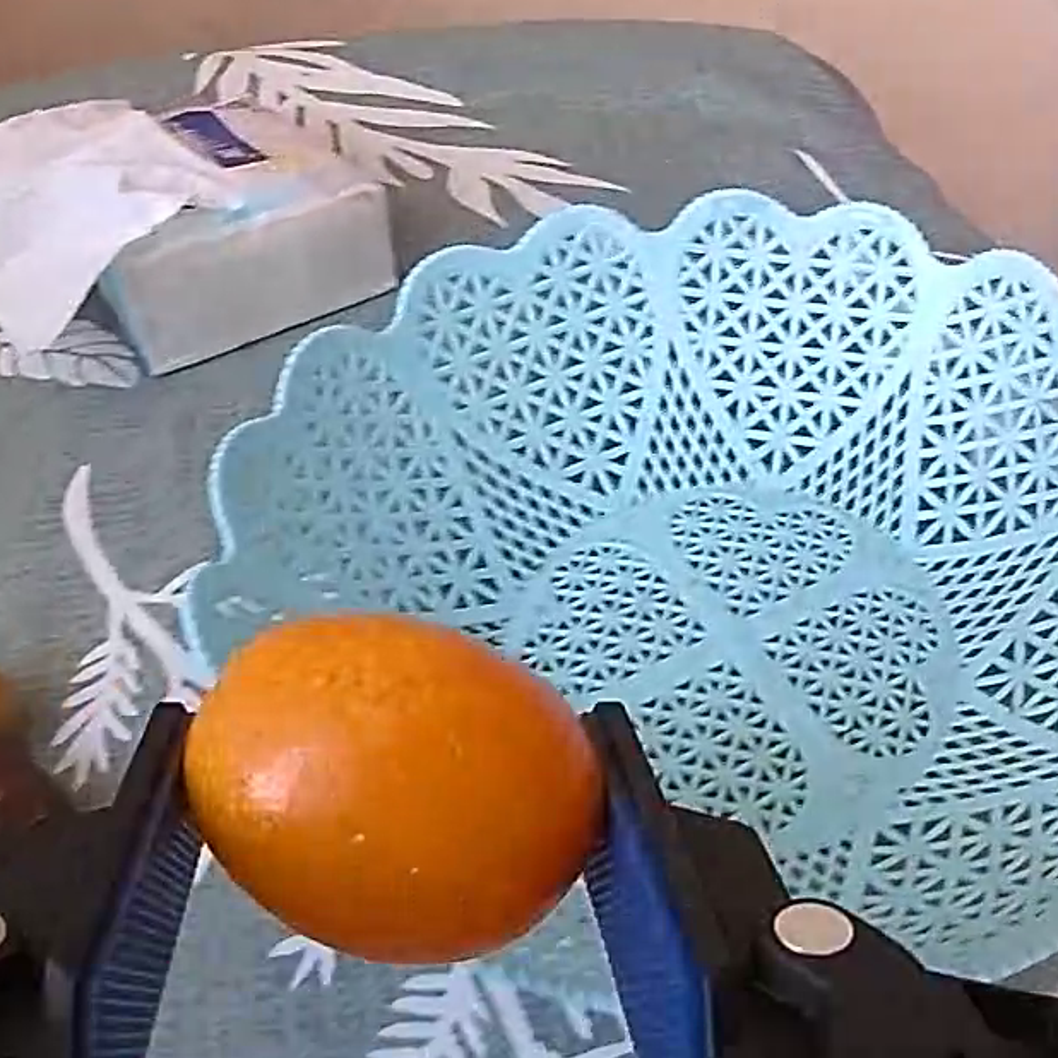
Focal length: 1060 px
- To tow the basket at (891, 548) toward the nearer side edge of the picture, do you pull it left? Format: JSON
- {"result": "no"}
- Which way should the basket at (891, 548) slide to get closer to the centre of the photo, left or right? Format: JSON
- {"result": "left"}
